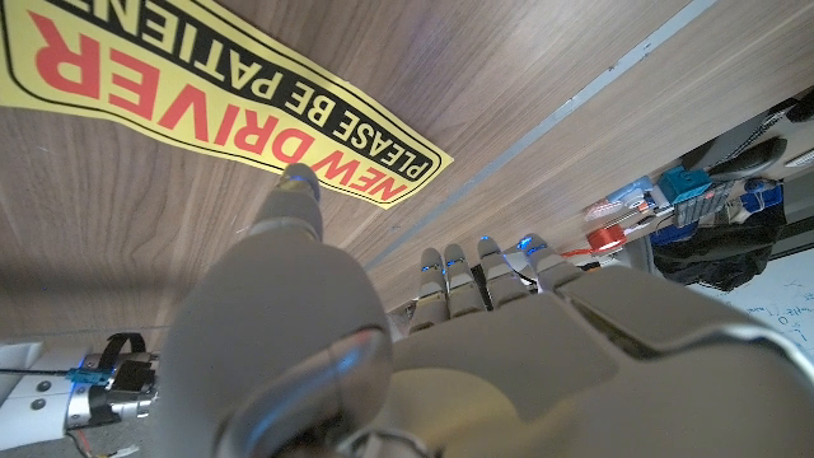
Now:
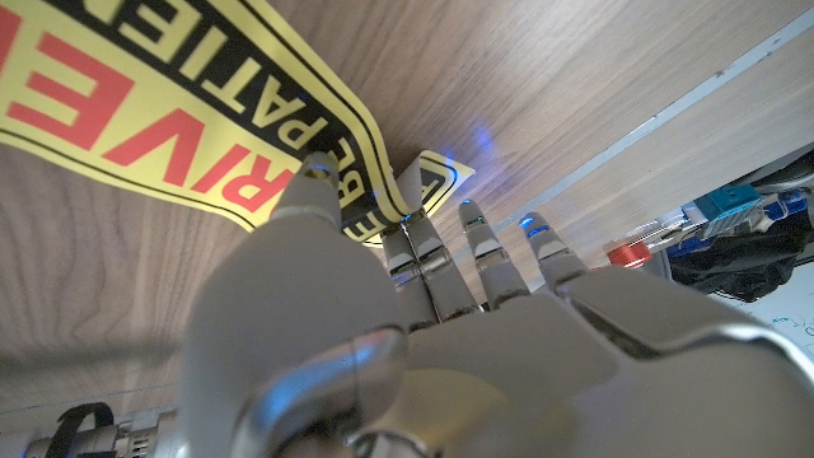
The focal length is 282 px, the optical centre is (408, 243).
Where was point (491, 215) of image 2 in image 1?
[454, 177]
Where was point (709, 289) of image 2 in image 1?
[690, 278]
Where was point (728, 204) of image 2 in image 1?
[684, 187]
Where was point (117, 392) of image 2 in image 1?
[148, 327]
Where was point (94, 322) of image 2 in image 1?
[149, 245]
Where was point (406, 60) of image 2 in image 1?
[375, 52]
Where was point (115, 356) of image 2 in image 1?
[155, 284]
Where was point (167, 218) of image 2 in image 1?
[215, 157]
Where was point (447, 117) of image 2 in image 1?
[407, 92]
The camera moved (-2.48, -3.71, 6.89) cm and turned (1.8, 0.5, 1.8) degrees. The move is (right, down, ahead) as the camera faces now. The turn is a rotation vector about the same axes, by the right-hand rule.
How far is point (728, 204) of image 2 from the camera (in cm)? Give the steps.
In image 1: (684, 187)
Lens distortion: small
Without the rotation = (684, 187) rotated by (-1.8, -0.5, -1.8) degrees = (676, 188)
Disparity in x = 676 − 728 = -52 px
Pixels from centre = 676 − 408 = 268 px
Depth = (focal length × move right − pixels from centre × move ahead) ÷ disparity = (282 × (-2.48) − 268 × 6.89) ÷ (-52) = (-699.36 − 1846.52) ÷ (-52) = -2545.88 ÷ (-52) = 49.0 cm
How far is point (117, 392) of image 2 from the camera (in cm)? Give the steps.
In image 1: (148, 327)
Lens distortion: small, but non-square pixels can throw off triangulation
Depth ≈ 41.2 cm
